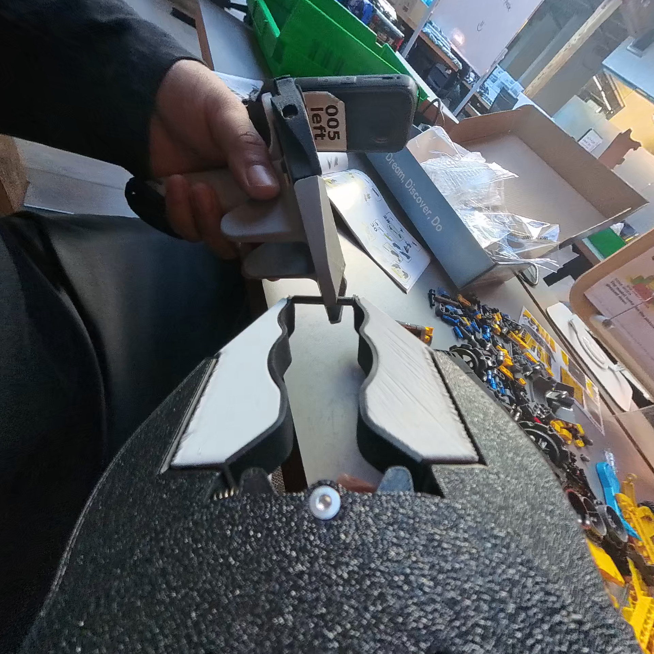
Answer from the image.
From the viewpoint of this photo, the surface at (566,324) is 0.578 meters away.
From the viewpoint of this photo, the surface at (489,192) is 0.486 meters away.
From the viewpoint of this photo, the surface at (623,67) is 4.511 meters away.
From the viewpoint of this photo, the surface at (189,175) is 0.175 meters away.
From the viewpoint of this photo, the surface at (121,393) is 0.207 meters away.
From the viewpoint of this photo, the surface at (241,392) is 0.080 meters away.
